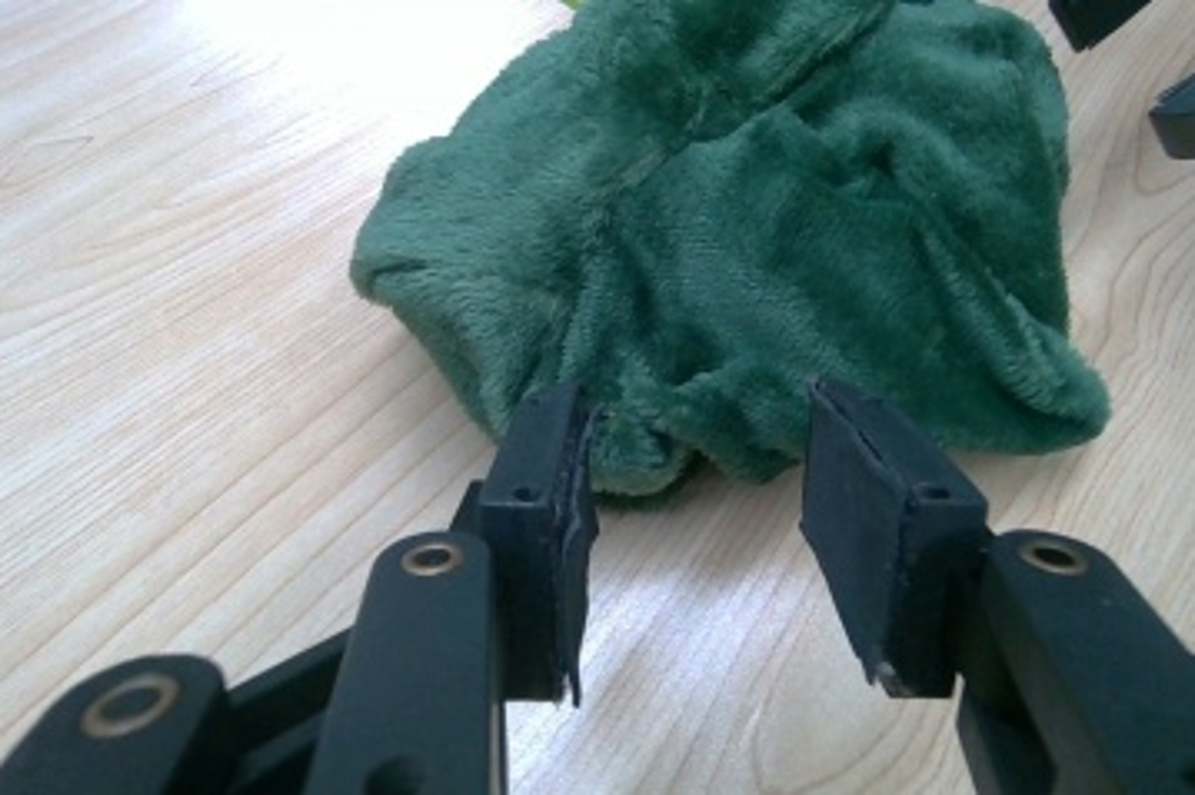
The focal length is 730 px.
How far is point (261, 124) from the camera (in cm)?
23.9
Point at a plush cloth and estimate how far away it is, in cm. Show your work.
Pixel: (730, 204)
Edge pixels: (354, 278), (1058, 199)
Apparent size = sqrt((1058 - 354)**2 + (278 - 199)**2) = 708 px
Real size ~ 14.9 cm
Depth = focal length * real size / apparent size = 730 * 14.9 / 708 = 15.4 cm
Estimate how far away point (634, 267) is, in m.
0.141
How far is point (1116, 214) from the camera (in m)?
0.202
